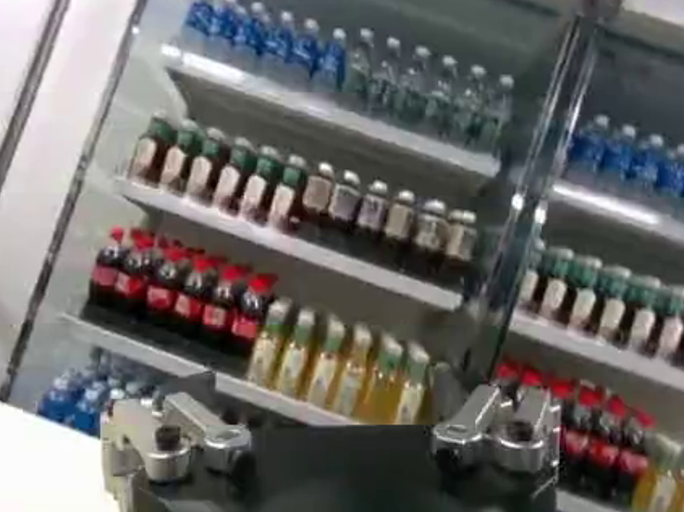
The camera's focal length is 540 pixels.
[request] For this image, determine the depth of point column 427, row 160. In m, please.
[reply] approximately 1.38 metres
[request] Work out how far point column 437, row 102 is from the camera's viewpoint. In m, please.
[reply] approximately 1.35 metres
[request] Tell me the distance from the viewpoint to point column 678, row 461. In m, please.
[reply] approximately 1.31 metres
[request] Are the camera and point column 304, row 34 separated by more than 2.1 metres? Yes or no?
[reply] no
